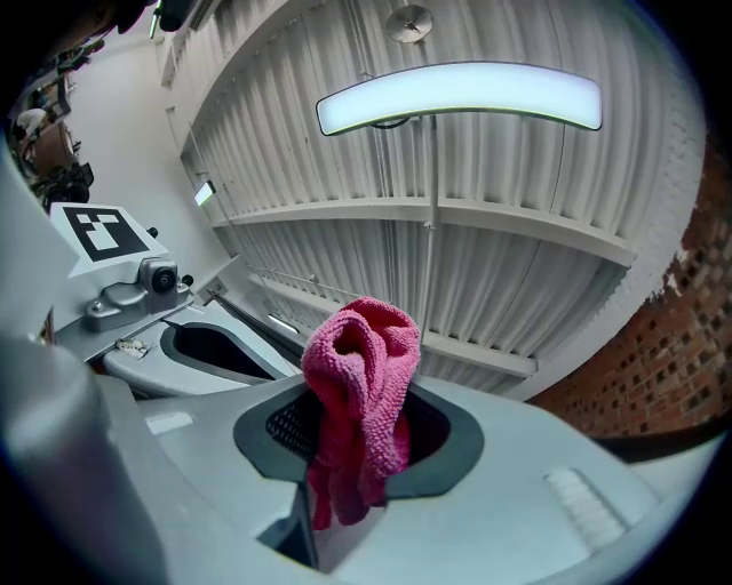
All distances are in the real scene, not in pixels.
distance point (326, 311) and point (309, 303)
~1 foot
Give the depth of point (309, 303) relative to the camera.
I'd say 9 feet.
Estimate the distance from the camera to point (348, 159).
I'd estimate 4 feet.
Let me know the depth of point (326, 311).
8 feet.
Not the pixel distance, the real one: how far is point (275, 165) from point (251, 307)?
12 feet or so.
